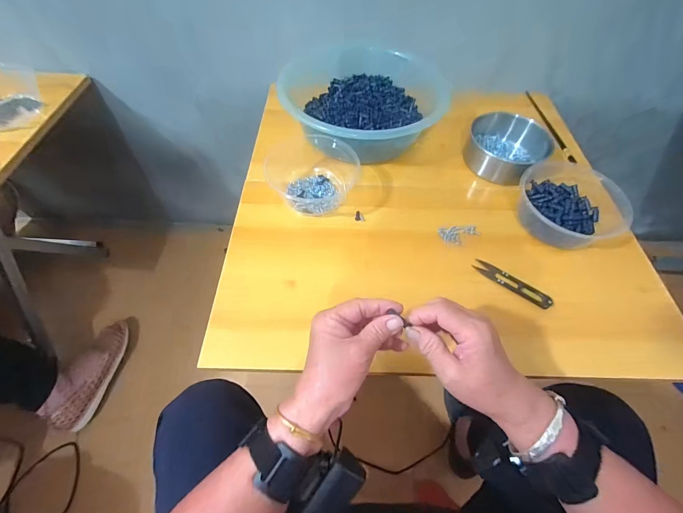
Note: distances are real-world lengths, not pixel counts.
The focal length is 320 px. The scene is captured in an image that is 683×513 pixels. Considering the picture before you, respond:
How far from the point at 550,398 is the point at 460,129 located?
47.1 centimetres

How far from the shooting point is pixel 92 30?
1.894 ft

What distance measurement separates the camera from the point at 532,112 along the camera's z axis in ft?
1.931

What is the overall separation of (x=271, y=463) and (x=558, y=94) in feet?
2.590

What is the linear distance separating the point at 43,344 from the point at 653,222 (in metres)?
1.585

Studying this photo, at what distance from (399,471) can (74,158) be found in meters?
1.131

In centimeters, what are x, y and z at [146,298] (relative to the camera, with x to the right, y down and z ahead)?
(-57.3, 12.4, 92.9)

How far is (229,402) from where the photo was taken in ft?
1.431

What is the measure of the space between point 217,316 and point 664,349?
513 mm

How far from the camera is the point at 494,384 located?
0.806 feet

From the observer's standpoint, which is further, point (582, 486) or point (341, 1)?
point (341, 1)

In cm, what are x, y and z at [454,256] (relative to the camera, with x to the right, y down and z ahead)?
(15.5, 0.0, 43.4)

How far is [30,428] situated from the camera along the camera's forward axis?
68.1 cm

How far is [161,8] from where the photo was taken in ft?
1.843

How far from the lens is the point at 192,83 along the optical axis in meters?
0.666

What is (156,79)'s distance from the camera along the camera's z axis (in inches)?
25.65

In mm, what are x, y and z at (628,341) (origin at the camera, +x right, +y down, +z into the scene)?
(331, 97, 365)

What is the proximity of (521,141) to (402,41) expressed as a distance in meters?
0.283

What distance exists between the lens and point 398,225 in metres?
0.464

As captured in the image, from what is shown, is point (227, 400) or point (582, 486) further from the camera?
point (227, 400)

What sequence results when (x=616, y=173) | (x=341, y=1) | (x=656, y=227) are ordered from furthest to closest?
1. (x=656, y=227)
2. (x=616, y=173)
3. (x=341, y=1)

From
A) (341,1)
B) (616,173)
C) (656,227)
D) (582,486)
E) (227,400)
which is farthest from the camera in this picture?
(656,227)
